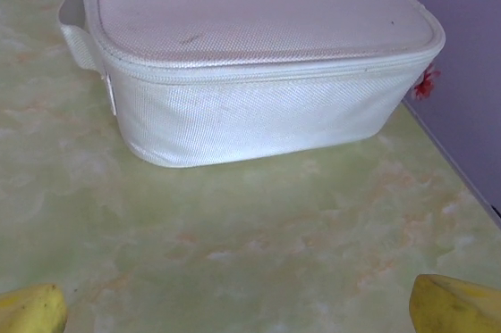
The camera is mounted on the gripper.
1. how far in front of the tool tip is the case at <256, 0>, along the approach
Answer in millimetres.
about 170 millimetres
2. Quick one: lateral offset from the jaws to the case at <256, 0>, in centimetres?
1.4 centimetres right
